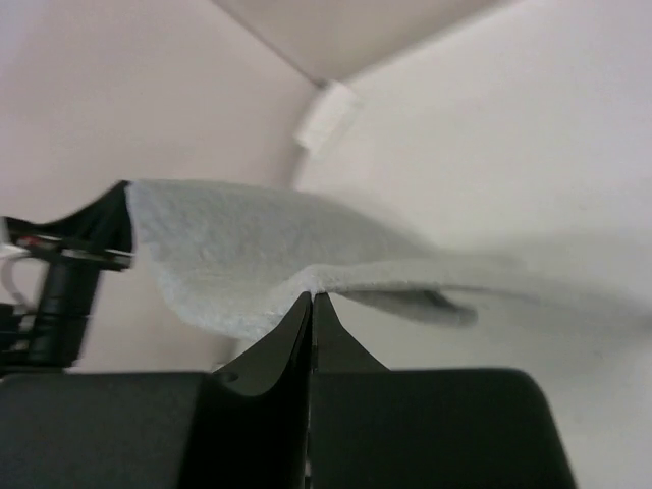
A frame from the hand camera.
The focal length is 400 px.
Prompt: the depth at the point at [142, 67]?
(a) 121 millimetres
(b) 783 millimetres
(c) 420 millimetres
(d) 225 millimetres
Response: b

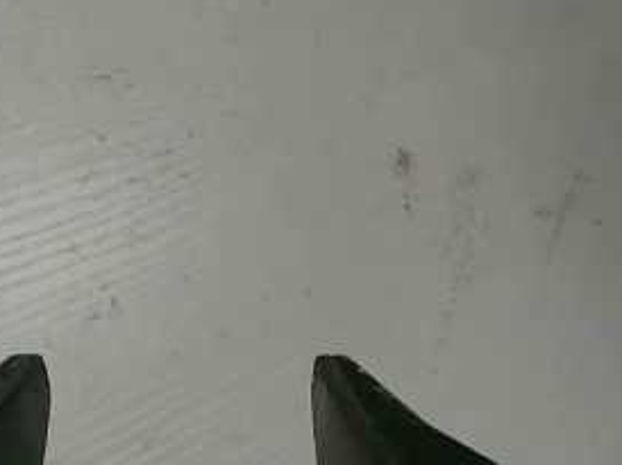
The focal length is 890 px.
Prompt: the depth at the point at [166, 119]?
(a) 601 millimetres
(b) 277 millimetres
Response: b

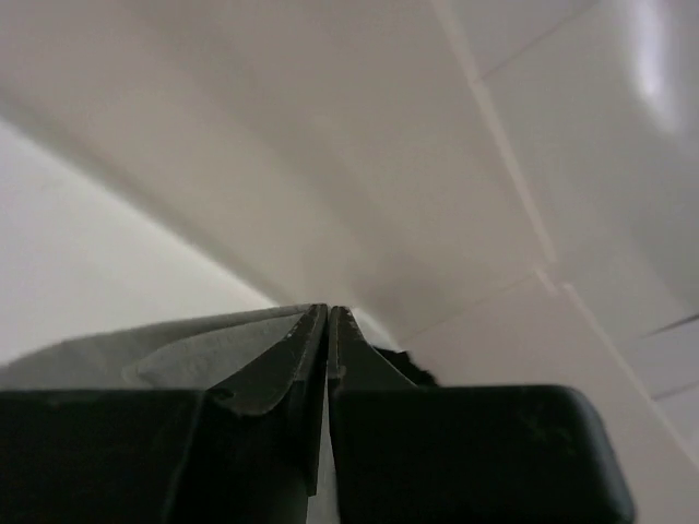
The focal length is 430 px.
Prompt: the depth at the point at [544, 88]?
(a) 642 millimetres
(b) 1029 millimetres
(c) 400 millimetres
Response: a

